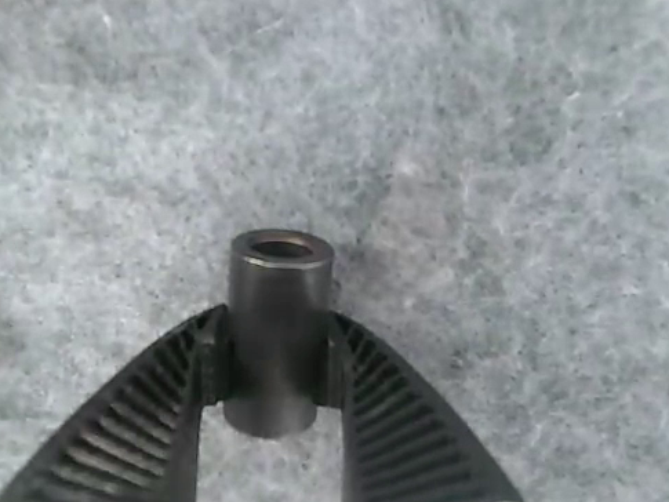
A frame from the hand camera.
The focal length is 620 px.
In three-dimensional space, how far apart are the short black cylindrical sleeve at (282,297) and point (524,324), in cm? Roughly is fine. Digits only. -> 6
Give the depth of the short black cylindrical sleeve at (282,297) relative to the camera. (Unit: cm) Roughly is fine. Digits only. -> 11
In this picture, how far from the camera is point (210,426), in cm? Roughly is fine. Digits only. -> 13
